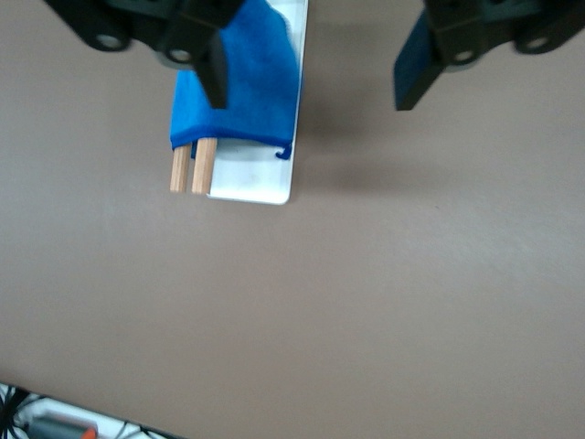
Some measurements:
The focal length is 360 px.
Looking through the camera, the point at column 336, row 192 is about 39.0 centimeters away.
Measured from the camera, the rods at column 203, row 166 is 28.5 centimeters away.
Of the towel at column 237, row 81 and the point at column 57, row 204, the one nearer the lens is the towel at column 237, row 81.
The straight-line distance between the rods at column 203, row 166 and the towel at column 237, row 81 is 8.1 centimeters.
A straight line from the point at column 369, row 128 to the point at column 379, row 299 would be 18.4 centimeters long.
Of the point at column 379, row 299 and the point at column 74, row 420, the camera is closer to the point at column 379, row 299.
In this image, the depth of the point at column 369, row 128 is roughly 37.9 centimeters.
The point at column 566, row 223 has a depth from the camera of 33.0 centimeters.
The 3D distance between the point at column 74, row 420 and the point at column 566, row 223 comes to 65.8 centimeters.
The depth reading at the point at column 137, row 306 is 46.9 centimeters.
